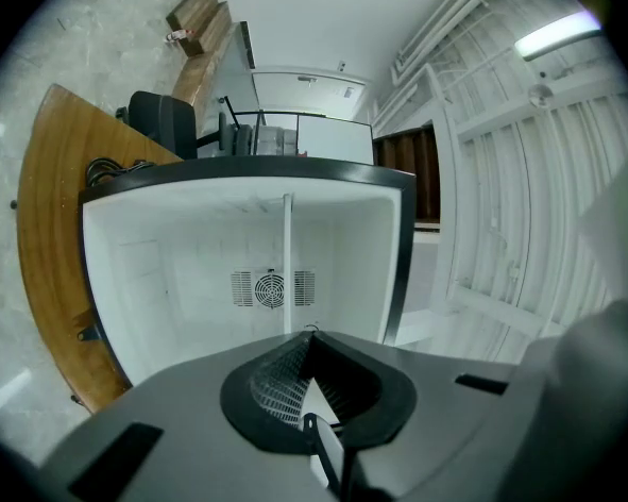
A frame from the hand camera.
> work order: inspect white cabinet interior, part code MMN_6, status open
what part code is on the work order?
the part code is MMN_6.
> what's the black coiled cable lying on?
the wooden tabletop
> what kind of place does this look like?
an indoor workshop or lab
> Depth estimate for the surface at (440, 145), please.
124.5 cm
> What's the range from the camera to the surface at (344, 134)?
151.3 cm
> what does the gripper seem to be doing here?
it seems to be reaching toward an empty white box-like compartment.
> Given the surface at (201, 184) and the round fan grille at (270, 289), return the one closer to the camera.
The surface at (201, 184)
